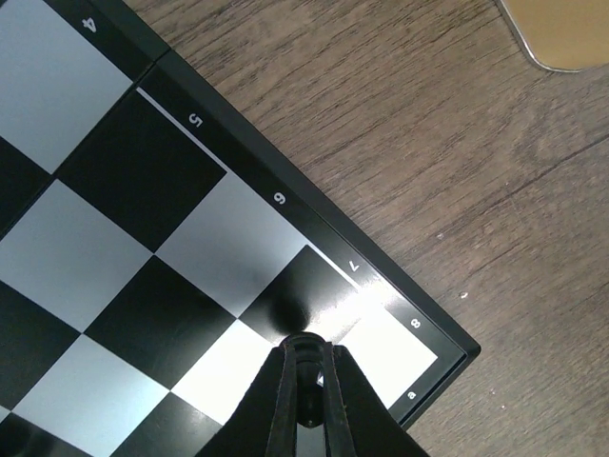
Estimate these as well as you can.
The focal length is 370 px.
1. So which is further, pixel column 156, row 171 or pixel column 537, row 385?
pixel column 537, row 385
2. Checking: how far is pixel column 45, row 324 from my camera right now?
0.10 meters
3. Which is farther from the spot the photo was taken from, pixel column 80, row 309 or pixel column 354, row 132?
pixel column 354, row 132
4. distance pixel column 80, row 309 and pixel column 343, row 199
0.09 meters
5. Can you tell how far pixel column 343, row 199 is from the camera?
0.13 meters
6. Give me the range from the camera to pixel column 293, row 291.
0.12 meters
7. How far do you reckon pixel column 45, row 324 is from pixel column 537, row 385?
0.19 meters
